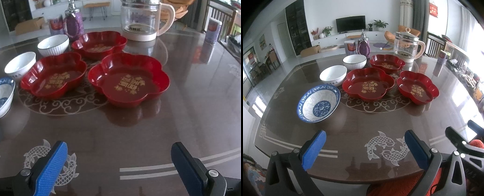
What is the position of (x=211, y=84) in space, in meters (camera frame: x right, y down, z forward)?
(0.267, -0.042, 0.358)

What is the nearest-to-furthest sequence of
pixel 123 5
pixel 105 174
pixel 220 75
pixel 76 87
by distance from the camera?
pixel 105 174
pixel 76 87
pixel 220 75
pixel 123 5

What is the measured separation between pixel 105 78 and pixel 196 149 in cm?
26.6

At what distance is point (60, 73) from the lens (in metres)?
0.380

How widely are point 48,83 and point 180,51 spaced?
458 millimetres

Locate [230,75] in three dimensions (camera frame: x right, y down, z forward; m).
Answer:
(0.394, -0.084, 0.397)

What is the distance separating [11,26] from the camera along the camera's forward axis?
239.8 cm

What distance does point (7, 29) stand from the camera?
8.198ft

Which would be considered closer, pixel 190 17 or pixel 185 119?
pixel 185 119

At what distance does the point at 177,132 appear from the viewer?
257 millimetres

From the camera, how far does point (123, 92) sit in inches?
12.81

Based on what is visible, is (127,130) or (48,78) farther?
(48,78)

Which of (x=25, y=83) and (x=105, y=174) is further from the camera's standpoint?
(x=25, y=83)

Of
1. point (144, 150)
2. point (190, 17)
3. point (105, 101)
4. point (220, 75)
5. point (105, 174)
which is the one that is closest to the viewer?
point (105, 174)

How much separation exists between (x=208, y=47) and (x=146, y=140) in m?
0.541

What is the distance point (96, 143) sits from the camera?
0.245 metres

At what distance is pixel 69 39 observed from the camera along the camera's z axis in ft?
1.724

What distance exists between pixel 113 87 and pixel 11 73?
296 mm

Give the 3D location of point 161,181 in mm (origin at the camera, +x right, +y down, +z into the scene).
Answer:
(67, 132, 194)

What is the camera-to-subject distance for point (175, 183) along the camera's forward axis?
0.624 feet

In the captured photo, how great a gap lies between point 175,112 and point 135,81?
4.81 inches

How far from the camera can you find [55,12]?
94.16 inches

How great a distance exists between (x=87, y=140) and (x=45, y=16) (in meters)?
3.217
